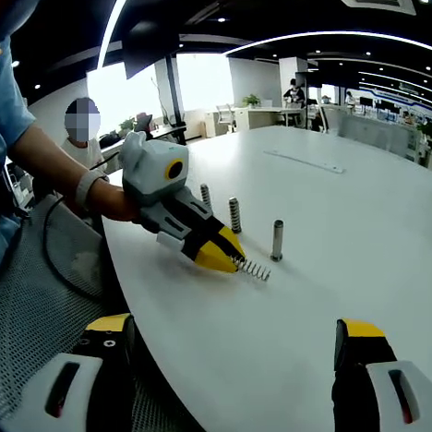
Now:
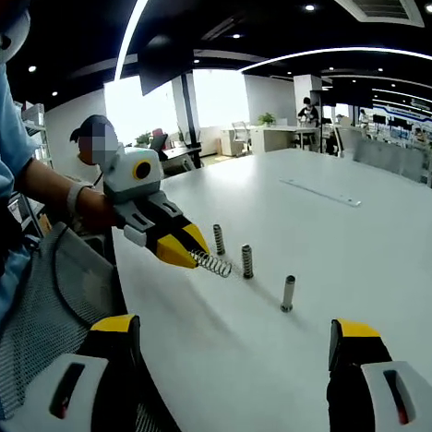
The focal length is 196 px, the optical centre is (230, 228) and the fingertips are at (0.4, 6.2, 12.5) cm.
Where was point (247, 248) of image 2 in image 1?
[234, 201]
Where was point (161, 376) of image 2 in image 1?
[159, 348]
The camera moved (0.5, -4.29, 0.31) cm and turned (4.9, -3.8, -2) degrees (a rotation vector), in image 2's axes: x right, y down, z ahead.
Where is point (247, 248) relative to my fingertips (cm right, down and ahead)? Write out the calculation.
Match in image 1: (234, 201)
Lens distortion: small
With the camera's turn undone = (234, 201) rotated by (-4.9, 3.8, 2) degrees = (248, 218)
Parallax in y = 218 - 248 = -30 px
Pixels from centre = 218 - 228 = -10 px
Depth = (focal length * move down - pixels from centre * move ahead) / parallax = (196 * (-4.29) - (-10) * 0.31) / (-30) = (-840.84 - (-3.1)) / (-30) = -837.74 / (-30) = 27.9 cm
Right of the camera = (x - centre x) * depth / focal length = (247 - 230) * 27.9 / 196 = 2.4 cm
Down from the camera = (y - centre y) * depth / focal length = (248 - 228) * 27.9 / 196 = 2.8 cm
Offset = (right, down, depth) - fingertips = (2.4, 2.8, 27.9) - (0.4, 6.2, 12.5) = (2.0, -3.4, 15.4) cm
Between the fingers? no
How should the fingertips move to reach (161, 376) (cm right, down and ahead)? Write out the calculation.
Match in image 1: (159, 348)
Lens distortion: too large to triangulate
Depth by eye: about 17.3 cm
Right of the camera: about -8.2 cm
Down from the camera: about 17.5 cm
Offset = (right, down, depth) - fingertips = (-8.2, 17.5, 17.3) - (0.4, 6.2, 12.5) = (-8.6, 11.3, 4.8) cm
Between the fingers? no
